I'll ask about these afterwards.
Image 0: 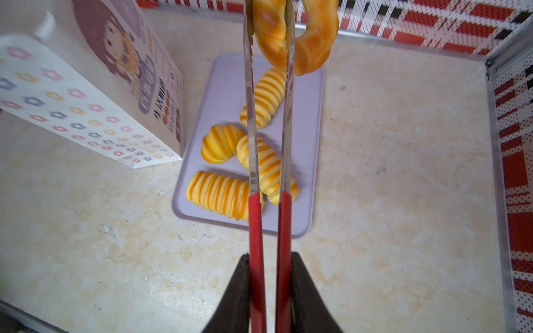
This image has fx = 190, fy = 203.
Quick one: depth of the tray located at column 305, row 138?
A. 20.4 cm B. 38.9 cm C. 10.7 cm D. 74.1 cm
B
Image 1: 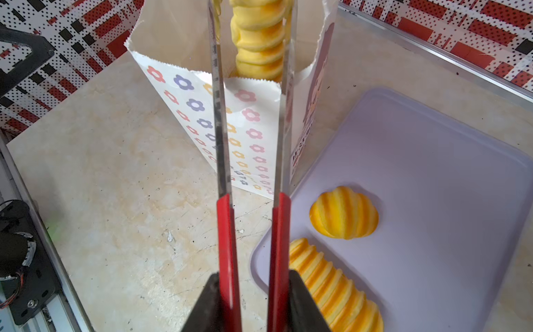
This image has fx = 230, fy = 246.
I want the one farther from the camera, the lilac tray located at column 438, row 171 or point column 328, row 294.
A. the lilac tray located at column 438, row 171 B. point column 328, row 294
A
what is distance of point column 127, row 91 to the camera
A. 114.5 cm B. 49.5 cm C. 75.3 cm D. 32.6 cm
B
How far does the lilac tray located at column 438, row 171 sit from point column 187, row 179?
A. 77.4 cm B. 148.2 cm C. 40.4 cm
C
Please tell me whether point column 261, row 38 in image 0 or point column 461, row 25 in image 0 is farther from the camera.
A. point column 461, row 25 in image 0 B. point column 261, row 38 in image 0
A
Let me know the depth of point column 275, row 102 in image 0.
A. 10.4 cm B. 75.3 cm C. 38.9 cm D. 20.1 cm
C
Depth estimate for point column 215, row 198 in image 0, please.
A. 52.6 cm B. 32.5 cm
B
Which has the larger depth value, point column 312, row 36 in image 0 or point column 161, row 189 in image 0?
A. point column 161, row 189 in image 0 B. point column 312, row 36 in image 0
A
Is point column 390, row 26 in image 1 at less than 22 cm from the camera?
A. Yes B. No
B
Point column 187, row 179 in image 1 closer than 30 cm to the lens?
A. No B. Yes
A
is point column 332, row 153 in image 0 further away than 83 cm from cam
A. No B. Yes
A
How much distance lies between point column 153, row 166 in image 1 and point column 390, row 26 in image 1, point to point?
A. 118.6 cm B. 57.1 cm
B
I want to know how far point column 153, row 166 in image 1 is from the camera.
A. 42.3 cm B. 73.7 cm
A
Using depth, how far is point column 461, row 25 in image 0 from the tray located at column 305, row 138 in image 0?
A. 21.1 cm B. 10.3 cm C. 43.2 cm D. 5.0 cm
C
